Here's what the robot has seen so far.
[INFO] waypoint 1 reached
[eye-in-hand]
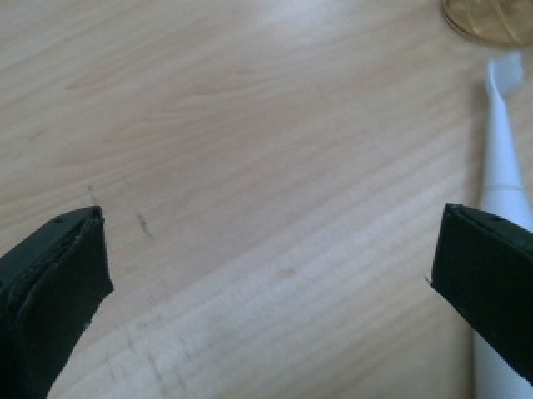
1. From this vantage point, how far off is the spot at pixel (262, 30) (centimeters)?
approximately 24.4 centimetres
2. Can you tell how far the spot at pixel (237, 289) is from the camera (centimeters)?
approximately 17.4 centimetres
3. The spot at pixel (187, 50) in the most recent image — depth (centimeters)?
approximately 24.1 centimetres
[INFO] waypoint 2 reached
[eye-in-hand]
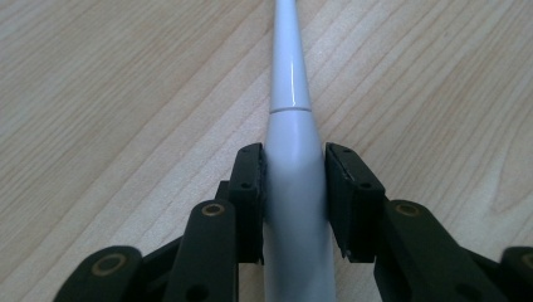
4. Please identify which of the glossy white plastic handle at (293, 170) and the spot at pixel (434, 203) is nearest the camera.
the glossy white plastic handle at (293, 170)
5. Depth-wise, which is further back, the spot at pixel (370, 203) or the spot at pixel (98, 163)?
the spot at pixel (98, 163)
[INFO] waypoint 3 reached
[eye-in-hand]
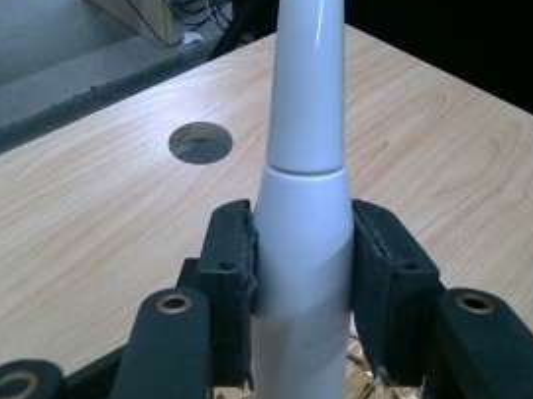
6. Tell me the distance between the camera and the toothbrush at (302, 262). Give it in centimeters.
approximately 9.1 centimetres
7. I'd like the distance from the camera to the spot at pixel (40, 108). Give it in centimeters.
approximately 126.9 centimetres
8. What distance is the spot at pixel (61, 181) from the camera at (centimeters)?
approximately 29.4 centimetres
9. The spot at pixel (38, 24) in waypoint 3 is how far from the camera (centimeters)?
approximately 158.8 centimetres
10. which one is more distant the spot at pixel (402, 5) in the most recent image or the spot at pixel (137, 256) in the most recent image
the spot at pixel (402, 5) in the most recent image
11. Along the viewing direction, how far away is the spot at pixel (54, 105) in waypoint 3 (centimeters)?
approximately 128.7 centimetres
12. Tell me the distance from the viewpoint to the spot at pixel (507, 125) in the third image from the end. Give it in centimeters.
approximately 19.1 centimetres
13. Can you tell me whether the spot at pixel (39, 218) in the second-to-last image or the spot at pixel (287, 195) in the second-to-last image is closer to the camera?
the spot at pixel (287, 195) in the second-to-last image
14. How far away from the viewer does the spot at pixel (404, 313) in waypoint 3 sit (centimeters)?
approximately 7.7 centimetres
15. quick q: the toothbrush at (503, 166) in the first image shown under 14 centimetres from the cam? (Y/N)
N
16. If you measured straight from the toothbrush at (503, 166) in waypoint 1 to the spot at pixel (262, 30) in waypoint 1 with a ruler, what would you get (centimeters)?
approximately 16.4 centimetres
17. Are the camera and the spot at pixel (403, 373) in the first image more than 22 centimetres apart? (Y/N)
N
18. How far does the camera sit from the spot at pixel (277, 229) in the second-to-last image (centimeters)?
approximately 8.6 centimetres
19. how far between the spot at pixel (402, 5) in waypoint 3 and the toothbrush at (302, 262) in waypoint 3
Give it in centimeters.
approximately 100.0 centimetres
